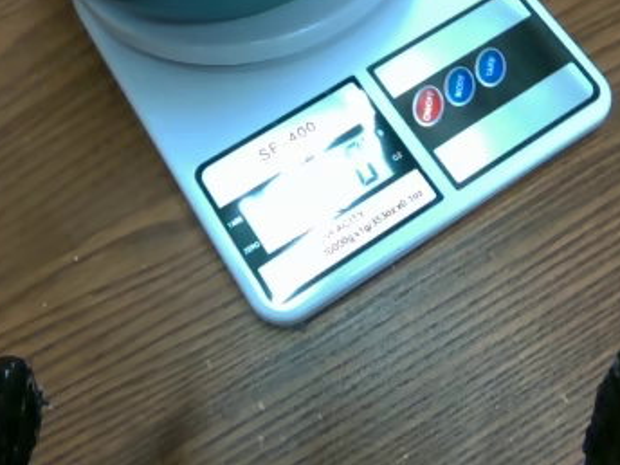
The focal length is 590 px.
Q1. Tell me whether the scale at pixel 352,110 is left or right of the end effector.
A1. Should be right.

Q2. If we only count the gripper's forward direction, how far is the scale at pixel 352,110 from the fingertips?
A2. 12.9 cm more.

